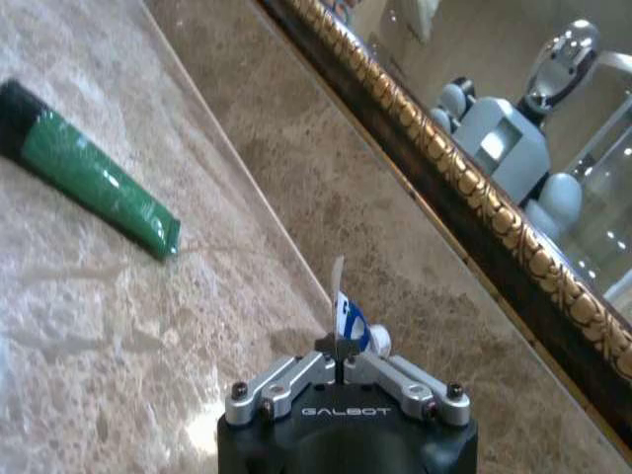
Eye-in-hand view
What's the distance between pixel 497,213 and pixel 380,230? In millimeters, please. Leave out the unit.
108
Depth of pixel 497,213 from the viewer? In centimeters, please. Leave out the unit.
28.0
